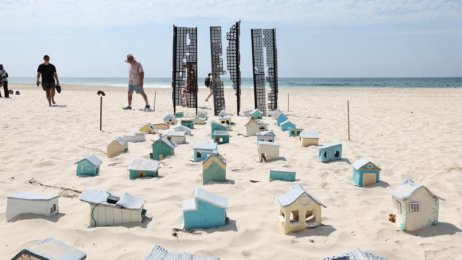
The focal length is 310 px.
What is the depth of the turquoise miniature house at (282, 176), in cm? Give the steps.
Endpoints: (269, 175), (295, 176)
Actual size ≈ 32.7 cm
Apparent size = √((295 - 269)² + (176 - 175)²) = 26 px
Depth = focal length · actual size / apparent size = 310 · 32.7 / 26 = 389.9 cm
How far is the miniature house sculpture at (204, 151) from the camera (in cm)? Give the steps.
Endpoints: (193, 151), (217, 151)
Actual size ≈ 36.1 cm
Apparent size = 217 - 193 = 24 px
Depth = focal length · actual size / apparent size = 310 · 36.1 / 24 = 466.3 cm
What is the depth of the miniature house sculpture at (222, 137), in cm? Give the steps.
Endpoints: (212, 137), (229, 137)
Actual size ≈ 31.2 cm
Apparent size = 229 - 212 = 17 px
Depth = focal length · actual size / apparent size = 310 · 31.2 / 17 = 568.9 cm
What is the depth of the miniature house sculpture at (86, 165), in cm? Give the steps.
Endpoints: (74, 162), (102, 162)
Actual size ≈ 34.9 cm
Apparent size = 102 - 74 = 28 px
Depth = focal length · actual size / apparent size = 310 · 34.9 / 28 = 386.4 cm
